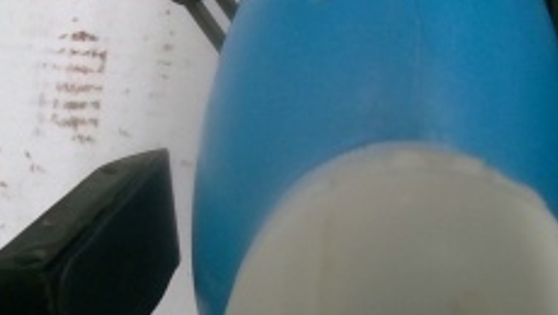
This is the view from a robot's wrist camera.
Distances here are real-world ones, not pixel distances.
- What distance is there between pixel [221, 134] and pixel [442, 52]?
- 3.3 cm
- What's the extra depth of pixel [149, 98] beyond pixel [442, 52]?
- 28.4 cm
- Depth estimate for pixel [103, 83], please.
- 35.7 cm
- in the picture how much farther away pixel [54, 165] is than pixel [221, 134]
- 29.5 cm
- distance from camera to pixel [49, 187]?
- 36.6 cm
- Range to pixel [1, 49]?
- 36.0 cm
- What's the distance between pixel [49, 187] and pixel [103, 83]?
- 7.8 cm
